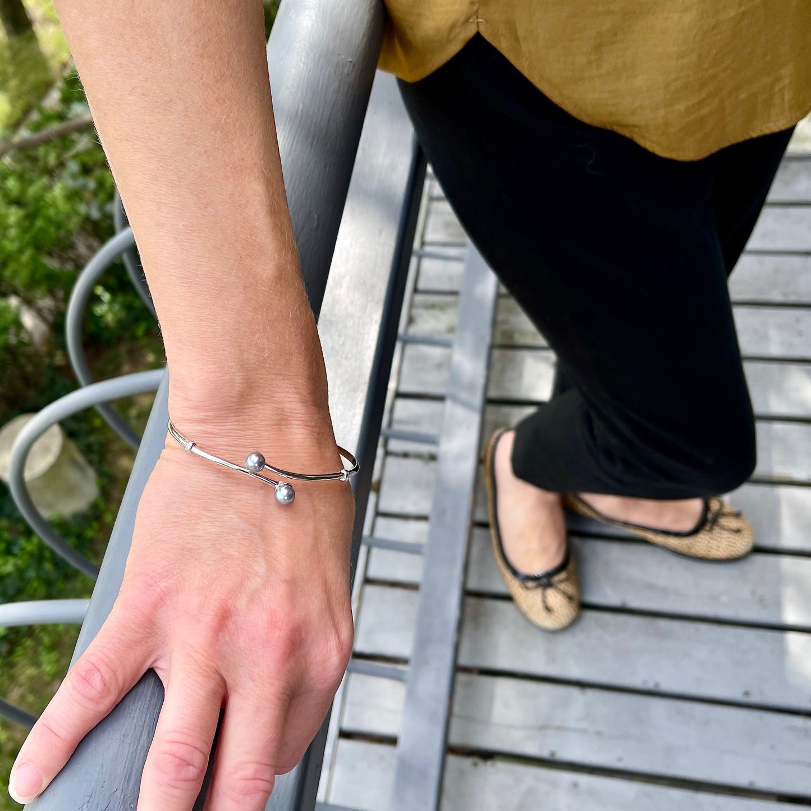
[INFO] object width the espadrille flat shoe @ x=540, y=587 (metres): 0.073
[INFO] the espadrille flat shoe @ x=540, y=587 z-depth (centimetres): 112.1
